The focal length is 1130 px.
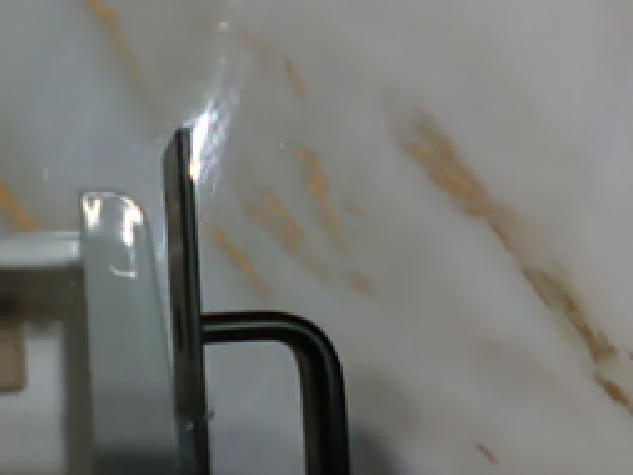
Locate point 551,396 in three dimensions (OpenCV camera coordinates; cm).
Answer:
(7.7, 5.3, 39.1)

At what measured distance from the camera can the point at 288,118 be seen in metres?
0.381

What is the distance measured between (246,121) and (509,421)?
0.133m

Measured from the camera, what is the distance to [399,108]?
15.27 inches

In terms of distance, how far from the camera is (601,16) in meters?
0.403

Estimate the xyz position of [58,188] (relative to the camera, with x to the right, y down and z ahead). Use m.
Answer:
(-0.084, -0.016, 0.365)

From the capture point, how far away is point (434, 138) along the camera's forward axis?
38.9cm

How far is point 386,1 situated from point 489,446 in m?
0.152

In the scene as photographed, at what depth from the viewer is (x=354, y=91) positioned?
0.385m

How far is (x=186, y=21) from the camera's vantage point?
0.376 m

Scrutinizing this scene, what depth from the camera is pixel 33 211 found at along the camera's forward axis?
36.4 cm

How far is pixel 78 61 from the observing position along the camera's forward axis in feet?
1.210

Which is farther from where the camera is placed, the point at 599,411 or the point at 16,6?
the point at 599,411

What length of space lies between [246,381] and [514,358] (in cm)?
9.2

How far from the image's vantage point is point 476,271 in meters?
0.389

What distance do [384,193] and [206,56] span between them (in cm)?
7.5

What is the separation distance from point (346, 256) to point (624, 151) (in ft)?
0.328

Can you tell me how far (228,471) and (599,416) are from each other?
0.425 ft

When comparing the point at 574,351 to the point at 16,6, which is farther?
the point at 574,351

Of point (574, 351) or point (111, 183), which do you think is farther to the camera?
point (574, 351)

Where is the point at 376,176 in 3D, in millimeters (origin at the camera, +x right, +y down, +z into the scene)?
(20, -20, 385)
